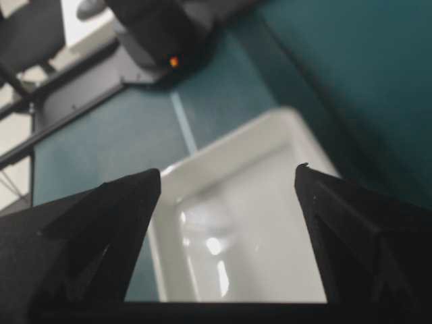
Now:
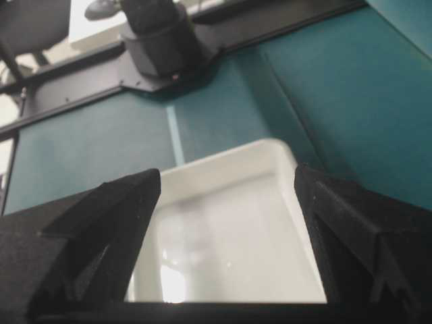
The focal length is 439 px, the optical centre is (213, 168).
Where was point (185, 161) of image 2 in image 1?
[198, 148]
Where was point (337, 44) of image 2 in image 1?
out of view
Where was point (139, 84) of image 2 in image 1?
[139, 77]
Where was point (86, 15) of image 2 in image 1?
[78, 17]
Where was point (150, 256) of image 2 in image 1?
[177, 252]
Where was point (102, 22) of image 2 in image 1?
[94, 20]
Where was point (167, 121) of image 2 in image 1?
[174, 110]
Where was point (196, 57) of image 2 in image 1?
[191, 38]
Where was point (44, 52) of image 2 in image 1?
[50, 61]
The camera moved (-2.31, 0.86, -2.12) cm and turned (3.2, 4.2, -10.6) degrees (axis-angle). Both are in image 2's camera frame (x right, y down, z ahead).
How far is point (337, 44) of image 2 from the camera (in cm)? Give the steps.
Same point in image 1: out of view, so can't triangulate
Depth: about 70.9 cm
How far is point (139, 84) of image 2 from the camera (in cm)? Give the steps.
Same point in image 1: (139, 77)
Lens distortion: small
Corrected for the turn = (139, 77) rotated by (-3.2, -4.2, 10.6) degrees = (123, 86)
Shift in x = 123 - 139 = -16 px
Pixels from centre = 123 - 213 = -90 px
Depth = (focal length * move right - pixels from centre * move ahead) / shift = (439 * (-2.31) - (-90) * (-2.12)) / (-16) = (-1014.09 - 190.8) / (-16) = -1204.89 / (-16) = 75.3 cm
